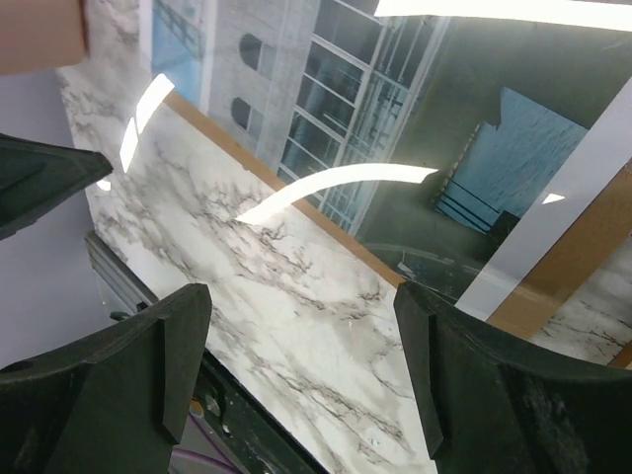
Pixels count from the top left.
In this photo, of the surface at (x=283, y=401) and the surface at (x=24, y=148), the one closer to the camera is the surface at (x=24, y=148).
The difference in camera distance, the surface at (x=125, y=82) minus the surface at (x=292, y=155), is one hundred twenty-five millimetres.
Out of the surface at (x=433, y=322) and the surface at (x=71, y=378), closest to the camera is the surface at (x=71, y=378).
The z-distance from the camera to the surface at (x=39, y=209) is two hundred fifty-four millimetres.
